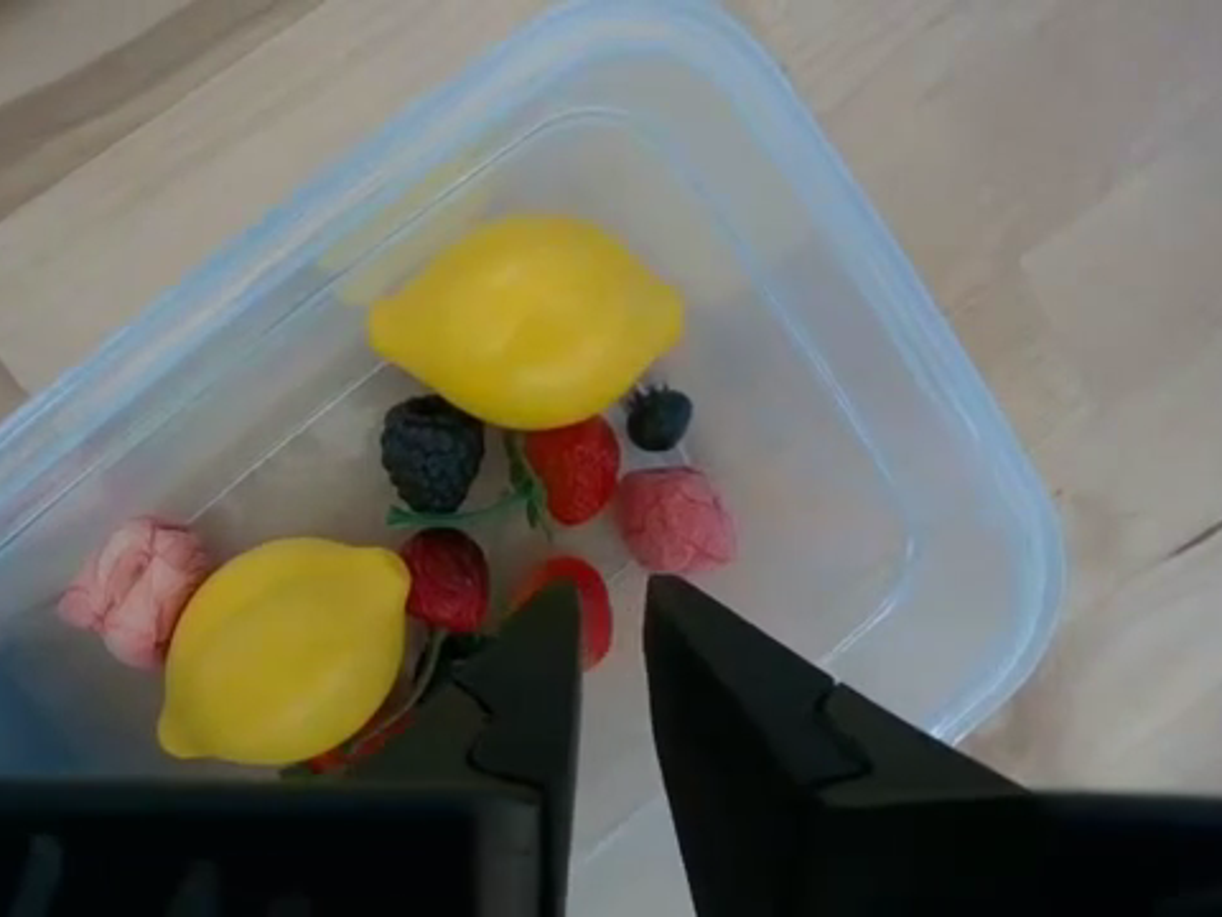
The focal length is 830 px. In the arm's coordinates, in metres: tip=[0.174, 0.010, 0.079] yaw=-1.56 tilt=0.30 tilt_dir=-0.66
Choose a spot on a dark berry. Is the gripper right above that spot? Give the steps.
Dark berry: at (431, 434)
Where the gripper would land: (490, 509)
Gap right in the image ≈ -0.015 m
Gap up in the image ≈ 0.019 m
Image right, in the arm's axes = (cos(yaw), sin(yaw)) = (cos(-1.56), sin(-1.56)) = (0.011, -1.000)
Image up, in the arm's axes = (-sin(yaw), cos(yaw)) = (1.000, 0.011)
Move = gap right × image right + gap up × image up = -0.015 × (0.011, -1.000) + 0.019 × (1.000, 0.011) = (0.019, 0.015) m
New position = tip + move = (0.174, 0.010) + (0.019, 0.015) = (0.193, 0.025) m
Distance to move = √(0.019² + 0.015²) = 0.024 m
Lined up (within 0.02 m)? 0.024 ≥ 0.02, so no
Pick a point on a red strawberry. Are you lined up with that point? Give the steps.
Red strawberry: at (446, 602)
Where the gripper would land: (490, 509)
Gap right in the image ≈ -0.012 m
Gap up in the image ≈ -0.018 m
Image right, in the arm's axes = (cos(yaw), sin(yaw)) = (cos(-1.56), sin(-1.56)) = (0.011, -1.000)
Image up, in the arm's axes = (-sin(yaw), cos(yaw)) = (1.000, 0.011)
Move = gap right × image right + gap up × image up = -0.012 × (0.011, -1.000) + (-0.018) × (1.000, 0.011) = (-0.018, 0.012) m
New position = tip + move = (0.174, 0.010) + (-0.018, 0.012) = (0.156, 0.022) m
Distance to move = √((-0.018)² + 0.012²) = 0.022 m
Lined up (within 0.02 m)? 0.022 ≥ 0.02, so no
